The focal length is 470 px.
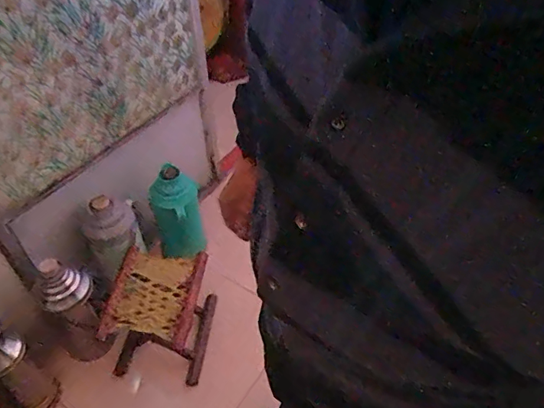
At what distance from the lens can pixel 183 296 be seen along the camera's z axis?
1.293 m

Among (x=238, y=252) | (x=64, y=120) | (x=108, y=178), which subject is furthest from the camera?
(x=238, y=252)

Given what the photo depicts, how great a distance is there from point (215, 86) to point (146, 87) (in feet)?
1.098

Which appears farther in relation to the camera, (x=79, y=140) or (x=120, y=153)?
(x=120, y=153)

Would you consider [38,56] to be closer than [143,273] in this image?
Yes

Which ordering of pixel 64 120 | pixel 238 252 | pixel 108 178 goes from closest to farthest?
pixel 64 120 → pixel 108 178 → pixel 238 252

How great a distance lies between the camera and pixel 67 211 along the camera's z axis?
4.030 feet

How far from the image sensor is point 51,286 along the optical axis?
116.9 cm

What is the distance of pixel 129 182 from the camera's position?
1410 mm

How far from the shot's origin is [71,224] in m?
1.232

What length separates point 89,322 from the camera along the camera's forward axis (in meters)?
1.255

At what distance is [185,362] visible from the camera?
4.494 ft

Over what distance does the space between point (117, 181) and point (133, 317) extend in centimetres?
40.1

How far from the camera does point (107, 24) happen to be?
1195 mm

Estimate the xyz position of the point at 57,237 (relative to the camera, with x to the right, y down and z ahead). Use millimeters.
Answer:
(-559, 88, 1213)

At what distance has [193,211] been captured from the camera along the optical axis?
1.468 metres

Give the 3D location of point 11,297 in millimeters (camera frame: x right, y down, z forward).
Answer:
(-628, 225, 1121)

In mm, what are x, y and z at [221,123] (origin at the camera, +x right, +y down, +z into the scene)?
(-190, -303, 1751)

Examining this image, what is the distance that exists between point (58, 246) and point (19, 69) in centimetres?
43.5

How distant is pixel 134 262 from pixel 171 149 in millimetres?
440

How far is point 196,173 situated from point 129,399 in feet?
2.608

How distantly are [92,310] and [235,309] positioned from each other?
42.2cm

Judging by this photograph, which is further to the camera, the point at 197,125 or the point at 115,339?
the point at 197,125
